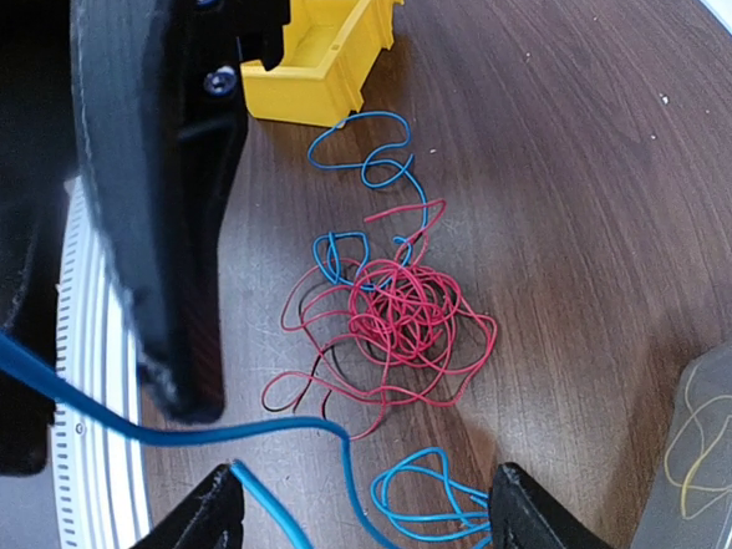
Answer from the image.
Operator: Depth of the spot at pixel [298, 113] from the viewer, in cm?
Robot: approximately 36.1 cm
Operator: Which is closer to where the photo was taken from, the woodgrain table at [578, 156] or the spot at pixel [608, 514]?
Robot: the spot at pixel [608, 514]
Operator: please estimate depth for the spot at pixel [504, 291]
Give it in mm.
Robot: approximately 286 mm
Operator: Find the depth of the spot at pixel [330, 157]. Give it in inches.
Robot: approximately 14.1 in
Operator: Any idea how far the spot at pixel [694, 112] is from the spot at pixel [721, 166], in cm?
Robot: approximately 6.1 cm
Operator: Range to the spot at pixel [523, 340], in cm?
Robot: approximately 27.2 cm
